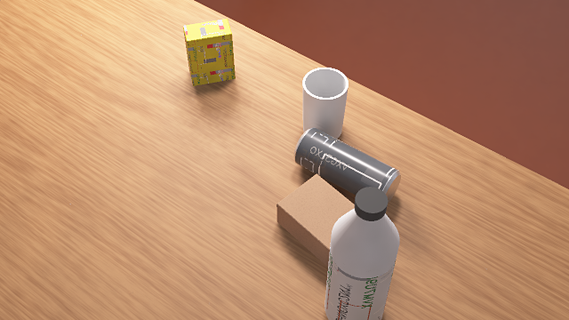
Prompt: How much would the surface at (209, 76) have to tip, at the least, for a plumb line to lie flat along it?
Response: 0 degrees.

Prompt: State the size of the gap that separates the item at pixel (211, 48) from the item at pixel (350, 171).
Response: 17.3 cm.

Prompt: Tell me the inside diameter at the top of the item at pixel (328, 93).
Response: 5.3 cm.

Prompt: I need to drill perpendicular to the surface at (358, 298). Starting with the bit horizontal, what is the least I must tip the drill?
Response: 0 degrees.

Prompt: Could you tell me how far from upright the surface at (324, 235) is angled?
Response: 90 degrees.

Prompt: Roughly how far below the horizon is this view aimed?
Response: 51 degrees.

